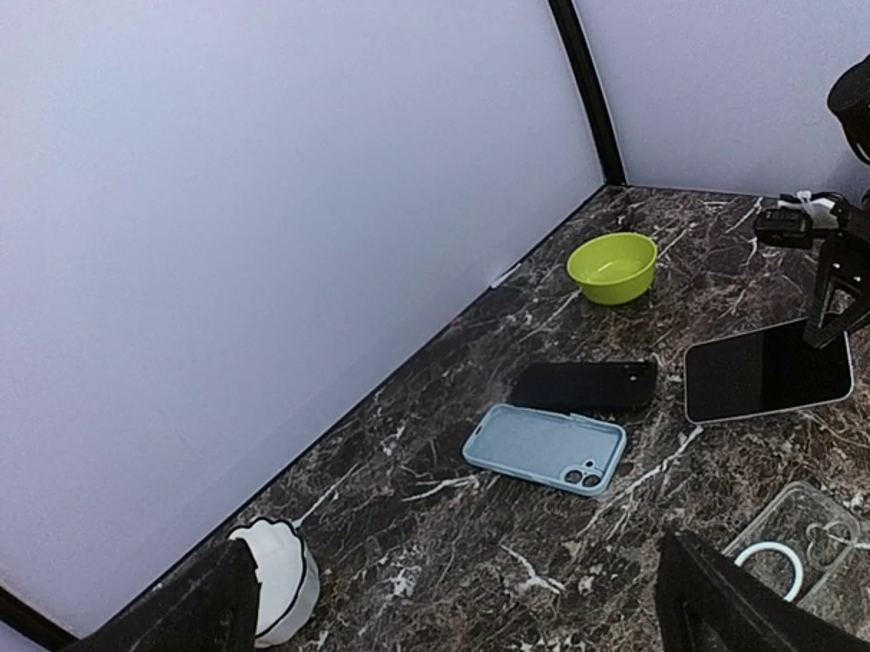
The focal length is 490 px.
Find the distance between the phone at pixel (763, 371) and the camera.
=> 396 mm
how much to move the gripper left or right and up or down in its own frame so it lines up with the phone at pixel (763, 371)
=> Right: 294 mm, down: 128 mm
